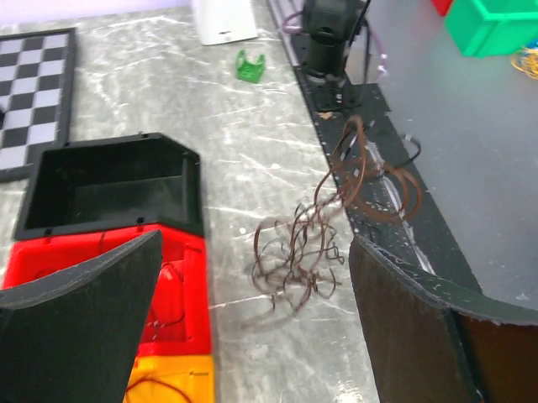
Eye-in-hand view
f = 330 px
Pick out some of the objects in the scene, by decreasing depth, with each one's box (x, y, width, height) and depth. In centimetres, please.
- green plastic part: [235, 50, 31, 33]; 54.6 cm
- green plastic bin: [446, 0, 92, 57]; 53.6 cm
- black white checkerboard: [0, 29, 75, 153]; 52.3 cm
- black plastic bin: [14, 133, 189, 107]; 43.3 cm
- brown wire bundle: [251, 115, 171, 197]; 39.6 cm
- red plastic bin: [3, 224, 208, 132]; 35.0 cm
- yellow plastic bin: [124, 356, 91, 47]; 30.2 cm

